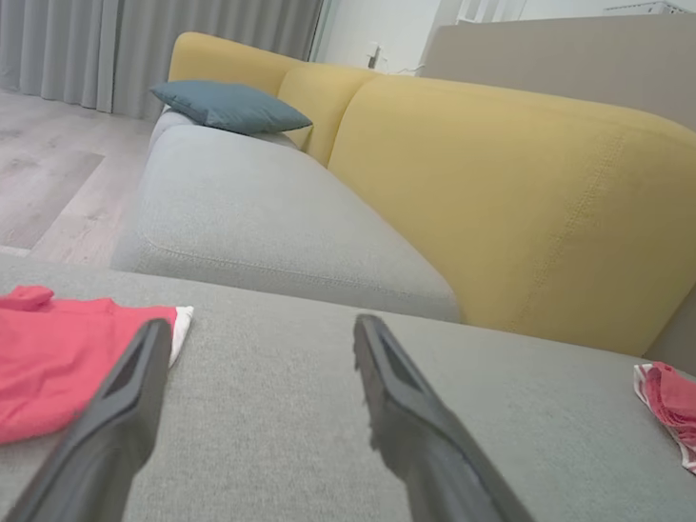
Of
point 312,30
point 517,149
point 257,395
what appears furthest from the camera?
point 312,30

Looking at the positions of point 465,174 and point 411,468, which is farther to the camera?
point 465,174

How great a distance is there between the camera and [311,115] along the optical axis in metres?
1.976

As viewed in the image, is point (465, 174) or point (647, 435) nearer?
point (647, 435)

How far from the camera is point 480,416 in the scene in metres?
0.385

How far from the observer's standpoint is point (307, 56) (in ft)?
12.010

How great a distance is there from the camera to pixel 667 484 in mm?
390

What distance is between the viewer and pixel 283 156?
4.605 feet

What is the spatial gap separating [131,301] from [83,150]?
85.95 inches

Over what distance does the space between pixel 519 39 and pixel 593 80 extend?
35.3 cm

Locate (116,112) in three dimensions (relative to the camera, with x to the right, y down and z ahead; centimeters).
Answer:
(-176.1, -115.0, 337.1)

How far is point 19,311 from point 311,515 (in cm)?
24.2

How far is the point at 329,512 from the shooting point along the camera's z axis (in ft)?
0.821

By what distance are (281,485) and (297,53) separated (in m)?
3.807

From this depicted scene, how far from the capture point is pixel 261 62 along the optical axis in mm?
2749

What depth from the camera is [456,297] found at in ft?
2.754

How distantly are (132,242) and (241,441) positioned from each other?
0.465 meters

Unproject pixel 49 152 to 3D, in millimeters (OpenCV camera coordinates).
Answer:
(-1366, -509, 1954)

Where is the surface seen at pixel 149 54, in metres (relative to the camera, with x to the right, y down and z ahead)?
(-1.462, -1.539, 3.311)

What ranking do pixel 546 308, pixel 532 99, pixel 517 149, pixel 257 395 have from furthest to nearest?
1. pixel 532 99
2. pixel 517 149
3. pixel 546 308
4. pixel 257 395

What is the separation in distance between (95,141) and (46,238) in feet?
4.626

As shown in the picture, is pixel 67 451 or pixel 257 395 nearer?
pixel 67 451

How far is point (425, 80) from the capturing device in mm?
1363
